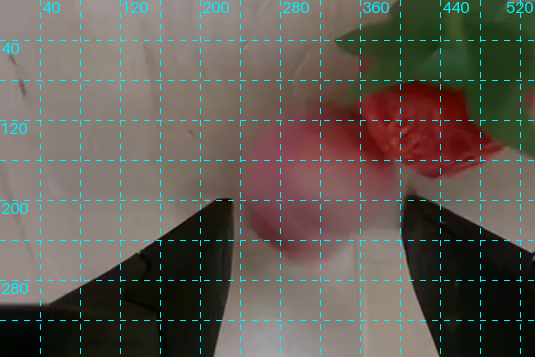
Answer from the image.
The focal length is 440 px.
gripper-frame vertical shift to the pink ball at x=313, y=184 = up by 1.6 centimeters
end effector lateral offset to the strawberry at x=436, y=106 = right by 1.9 centimeters
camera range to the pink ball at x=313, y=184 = 9.0 centimeters
